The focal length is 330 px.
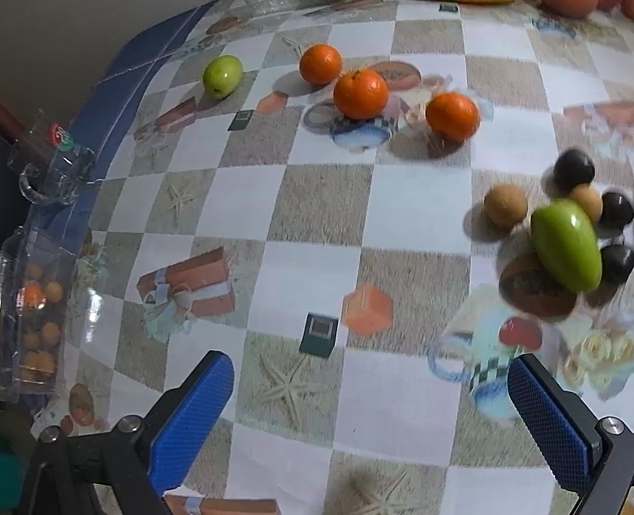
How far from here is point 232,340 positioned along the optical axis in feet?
0.68

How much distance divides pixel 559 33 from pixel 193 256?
400 millimetres

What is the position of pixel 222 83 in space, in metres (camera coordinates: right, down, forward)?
(-0.095, -0.162, 0.272)

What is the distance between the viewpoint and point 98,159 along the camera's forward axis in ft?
1.16

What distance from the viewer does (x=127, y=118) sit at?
36.1cm

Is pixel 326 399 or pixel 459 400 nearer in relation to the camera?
pixel 459 400

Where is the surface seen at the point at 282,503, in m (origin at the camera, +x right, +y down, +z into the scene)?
(-0.028, 0.149, 0.162)

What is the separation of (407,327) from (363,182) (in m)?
0.10

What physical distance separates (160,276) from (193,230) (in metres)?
0.05

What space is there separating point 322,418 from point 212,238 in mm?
148

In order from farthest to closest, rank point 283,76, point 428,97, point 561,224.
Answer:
point 283,76, point 428,97, point 561,224

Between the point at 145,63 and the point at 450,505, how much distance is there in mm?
642

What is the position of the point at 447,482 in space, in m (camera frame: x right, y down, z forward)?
(0.066, 0.124, 0.139)

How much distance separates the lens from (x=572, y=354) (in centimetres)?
13.9

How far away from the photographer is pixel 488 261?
173 millimetres

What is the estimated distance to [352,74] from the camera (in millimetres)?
211

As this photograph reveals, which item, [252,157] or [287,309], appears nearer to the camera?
[287,309]

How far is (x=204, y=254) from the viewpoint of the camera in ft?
0.78

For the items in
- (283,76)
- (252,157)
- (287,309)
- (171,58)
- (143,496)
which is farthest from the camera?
(171,58)

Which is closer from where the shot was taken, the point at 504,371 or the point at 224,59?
the point at 504,371

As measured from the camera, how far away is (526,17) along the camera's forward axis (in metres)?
0.22

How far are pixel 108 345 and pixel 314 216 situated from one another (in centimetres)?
21.5

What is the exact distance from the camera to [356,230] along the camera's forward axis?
0.20 meters
